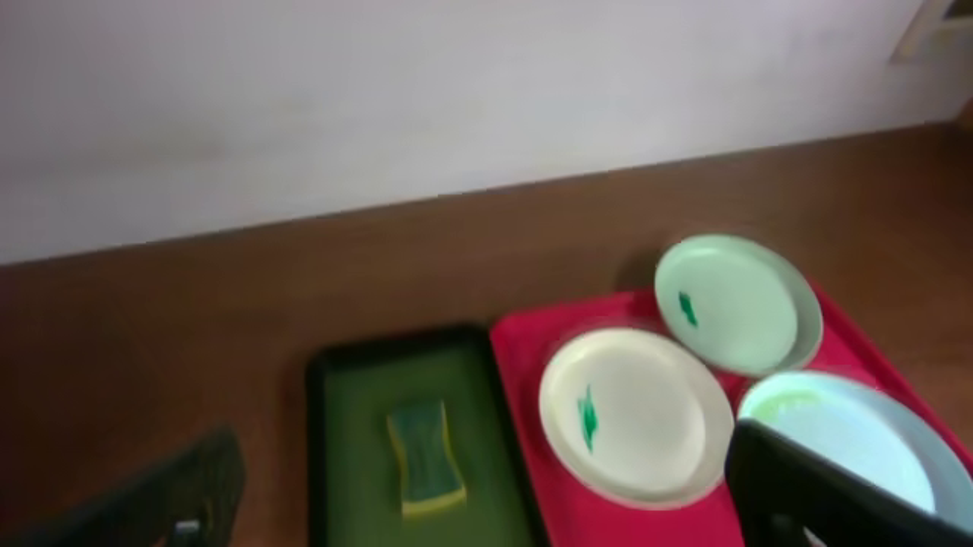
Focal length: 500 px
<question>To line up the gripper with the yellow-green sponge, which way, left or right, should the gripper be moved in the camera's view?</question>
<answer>left</answer>
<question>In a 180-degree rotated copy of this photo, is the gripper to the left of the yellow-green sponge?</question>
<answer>yes</answer>
